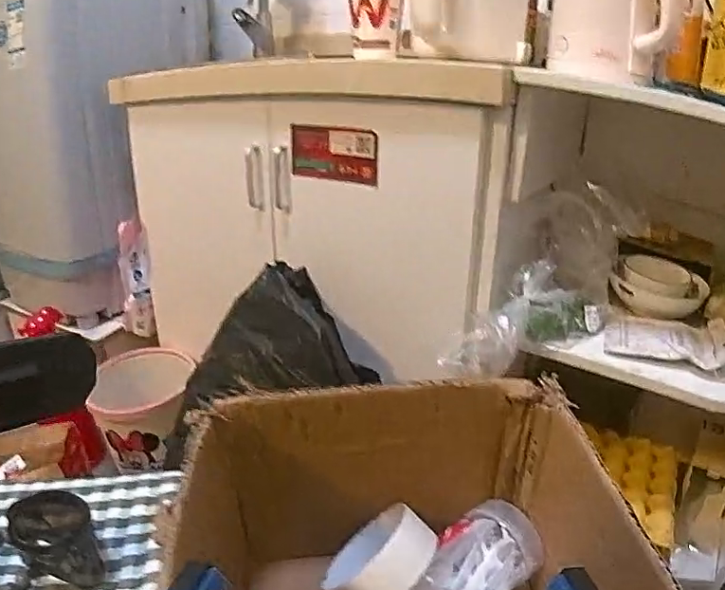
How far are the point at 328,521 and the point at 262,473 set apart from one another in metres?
0.064

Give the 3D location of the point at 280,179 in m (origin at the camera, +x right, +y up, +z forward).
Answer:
(-0.124, 0.177, 0.877)

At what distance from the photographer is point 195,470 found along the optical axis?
0.297 m

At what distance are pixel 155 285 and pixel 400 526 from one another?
933 mm

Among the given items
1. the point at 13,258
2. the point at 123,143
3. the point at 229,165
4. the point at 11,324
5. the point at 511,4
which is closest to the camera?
the point at 511,4

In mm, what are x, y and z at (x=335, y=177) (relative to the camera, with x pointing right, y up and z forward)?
(-39, 168, 826)

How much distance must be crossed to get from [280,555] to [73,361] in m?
0.325

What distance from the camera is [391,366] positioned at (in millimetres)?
892

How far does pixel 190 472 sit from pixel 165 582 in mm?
73

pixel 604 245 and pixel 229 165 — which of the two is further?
pixel 229 165

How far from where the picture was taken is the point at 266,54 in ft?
3.829

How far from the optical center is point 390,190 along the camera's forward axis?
0.786 metres

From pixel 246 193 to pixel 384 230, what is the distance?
0.822ft

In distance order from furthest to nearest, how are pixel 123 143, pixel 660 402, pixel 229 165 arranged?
pixel 123 143, pixel 660 402, pixel 229 165

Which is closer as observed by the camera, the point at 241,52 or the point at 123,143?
the point at 123,143

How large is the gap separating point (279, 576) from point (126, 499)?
13.1cm

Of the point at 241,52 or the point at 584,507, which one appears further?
the point at 241,52

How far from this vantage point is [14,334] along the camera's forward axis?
4.593 ft

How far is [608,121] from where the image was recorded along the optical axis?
957mm

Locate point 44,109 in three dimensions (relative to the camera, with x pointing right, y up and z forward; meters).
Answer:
(-0.601, 0.385, 0.972)

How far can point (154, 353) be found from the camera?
1178 millimetres

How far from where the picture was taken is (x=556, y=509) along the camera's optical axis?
13.35 inches

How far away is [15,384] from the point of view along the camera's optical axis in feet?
0.350
